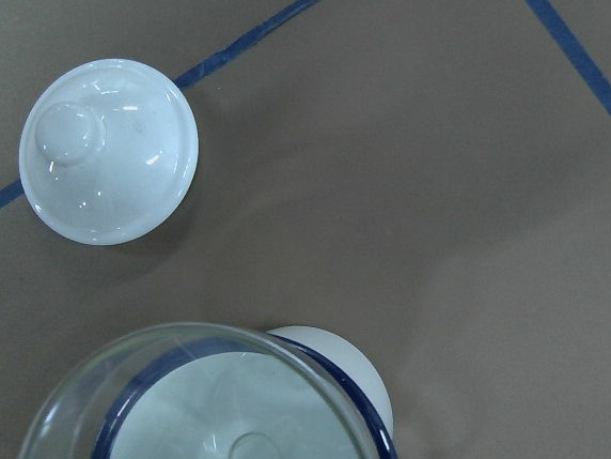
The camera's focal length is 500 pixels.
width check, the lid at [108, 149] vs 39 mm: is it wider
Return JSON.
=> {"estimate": true}
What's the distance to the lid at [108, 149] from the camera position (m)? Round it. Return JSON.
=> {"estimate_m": 0.26}
